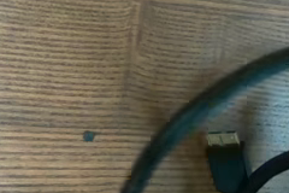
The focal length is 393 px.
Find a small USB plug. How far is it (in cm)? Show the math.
Pixel: (224, 157)
Edges: (209, 166), (244, 163)
Apparent size = sqrt((244 - 209)**2 + (166 - 163)**2) = 35 px
Real size ~ 1.4 cm
Depth = focal length * real size / apparent size = 393 * 1.4 / 35 = 15.7 cm
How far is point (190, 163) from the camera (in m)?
0.16
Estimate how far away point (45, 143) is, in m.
0.14
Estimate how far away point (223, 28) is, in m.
0.16
